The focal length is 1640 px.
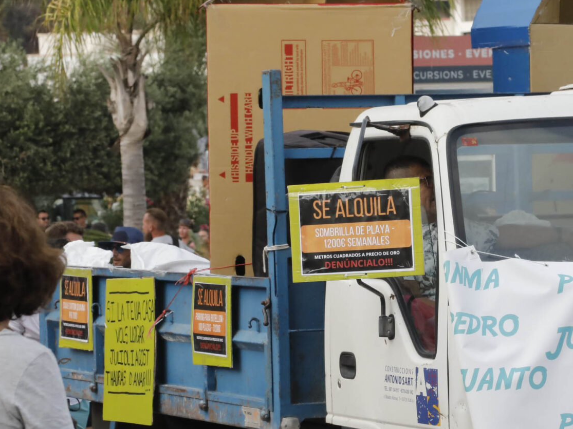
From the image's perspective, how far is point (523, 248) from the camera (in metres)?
6.53

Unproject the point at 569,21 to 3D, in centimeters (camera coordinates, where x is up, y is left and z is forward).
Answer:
(117, -170, 984)

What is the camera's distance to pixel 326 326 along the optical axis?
23.9 feet

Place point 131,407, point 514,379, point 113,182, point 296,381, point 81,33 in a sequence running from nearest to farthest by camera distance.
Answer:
point 514,379, point 296,381, point 131,407, point 81,33, point 113,182

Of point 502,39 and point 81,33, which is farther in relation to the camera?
point 81,33

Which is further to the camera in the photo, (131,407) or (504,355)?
(131,407)

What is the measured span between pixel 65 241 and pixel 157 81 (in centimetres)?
2034

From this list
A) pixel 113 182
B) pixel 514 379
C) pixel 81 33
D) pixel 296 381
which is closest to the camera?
pixel 514 379

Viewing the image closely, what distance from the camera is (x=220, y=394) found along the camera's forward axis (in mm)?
8004

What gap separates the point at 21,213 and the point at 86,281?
5844mm

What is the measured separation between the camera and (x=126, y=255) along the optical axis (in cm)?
1126

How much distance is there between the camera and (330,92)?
9080 millimetres

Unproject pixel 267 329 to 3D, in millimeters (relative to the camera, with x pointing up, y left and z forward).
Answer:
(-527, 87, 7472)

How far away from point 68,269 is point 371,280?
3361mm

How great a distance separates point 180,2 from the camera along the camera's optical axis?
18100 mm

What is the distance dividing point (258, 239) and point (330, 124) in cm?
96

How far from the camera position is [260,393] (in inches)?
300

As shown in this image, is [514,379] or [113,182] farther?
[113,182]

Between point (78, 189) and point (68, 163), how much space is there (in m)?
0.99

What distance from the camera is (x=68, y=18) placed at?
1800 centimetres

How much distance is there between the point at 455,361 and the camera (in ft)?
20.6

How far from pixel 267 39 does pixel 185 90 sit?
26.5 meters

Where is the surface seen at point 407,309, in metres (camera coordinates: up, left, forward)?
(-0.39, -0.49, 6.67)
